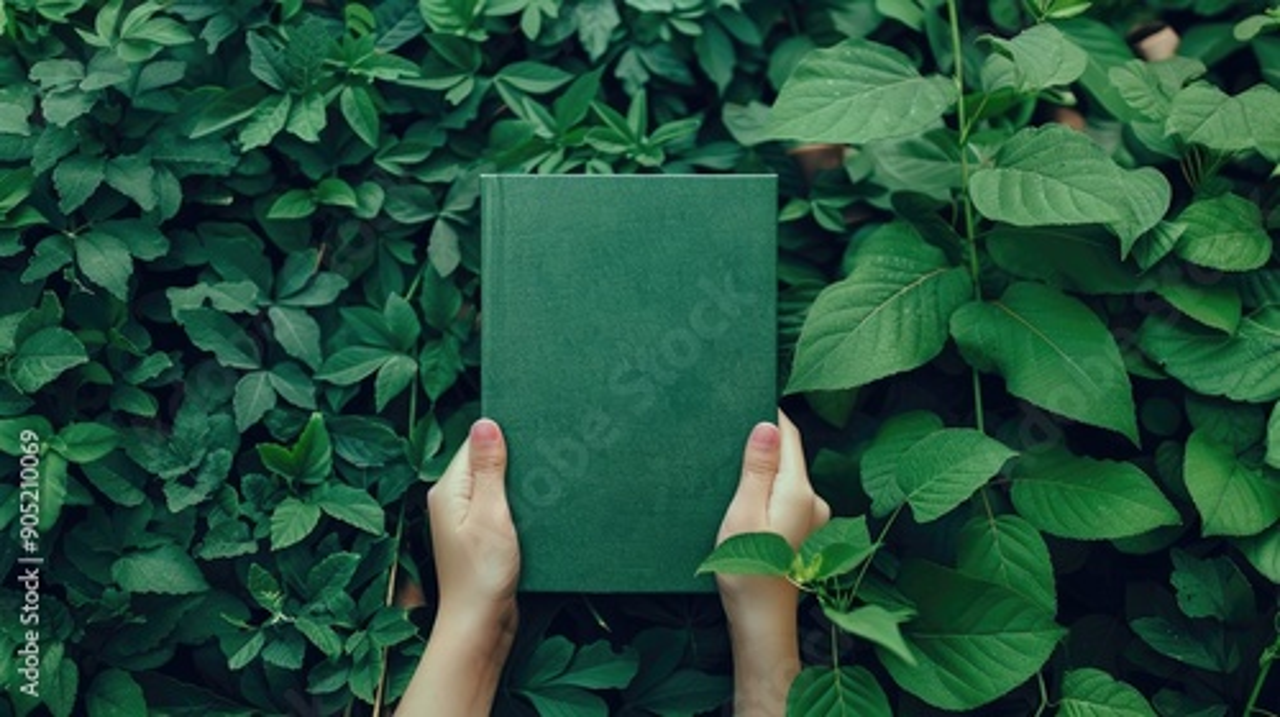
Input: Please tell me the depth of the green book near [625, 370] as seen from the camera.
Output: 1.086 meters
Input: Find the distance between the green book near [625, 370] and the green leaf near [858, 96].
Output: 0.191 meters
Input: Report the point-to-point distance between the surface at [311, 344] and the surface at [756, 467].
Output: 0.253 meters
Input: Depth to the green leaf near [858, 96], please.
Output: 1.078 meters
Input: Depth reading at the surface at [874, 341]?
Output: 1.066 meters
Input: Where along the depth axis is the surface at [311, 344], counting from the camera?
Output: 1.111 meters
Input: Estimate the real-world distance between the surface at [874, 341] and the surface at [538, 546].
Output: 0.209 meters
